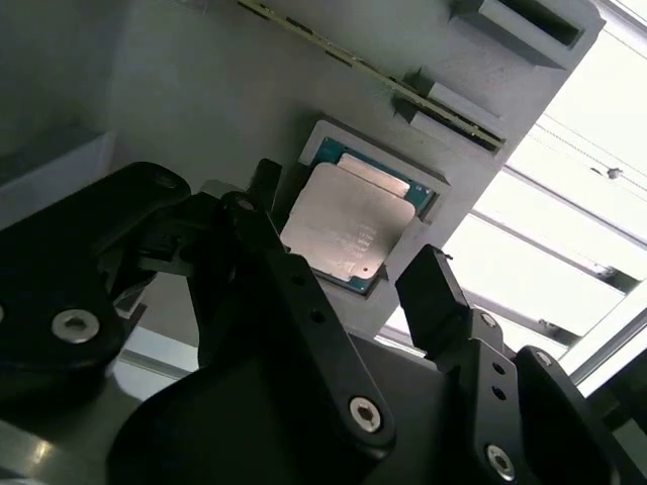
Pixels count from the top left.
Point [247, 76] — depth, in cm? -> 14
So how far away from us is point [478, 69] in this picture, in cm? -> 14
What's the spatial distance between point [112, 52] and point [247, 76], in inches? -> 2
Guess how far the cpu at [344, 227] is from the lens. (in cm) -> 16
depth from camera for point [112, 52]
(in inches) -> 6
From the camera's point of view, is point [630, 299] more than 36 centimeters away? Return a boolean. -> false
